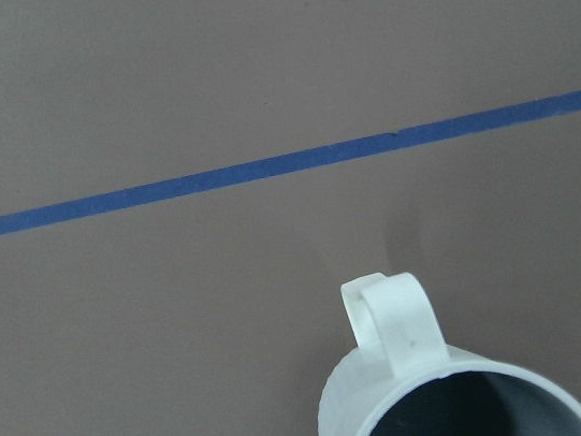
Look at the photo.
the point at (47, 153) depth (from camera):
274 millimeters
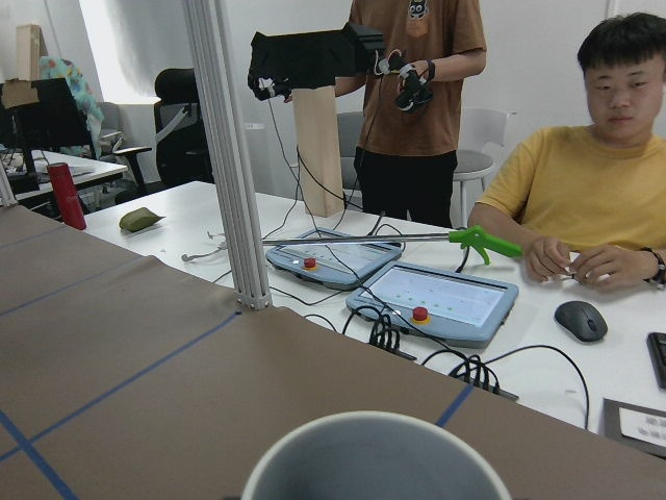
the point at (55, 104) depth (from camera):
2196 millimeters
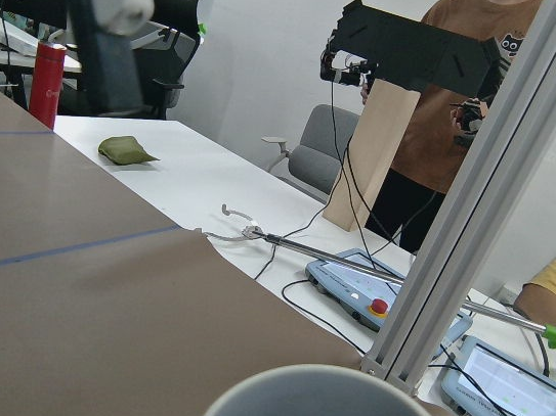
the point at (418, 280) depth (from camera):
516 millimeters
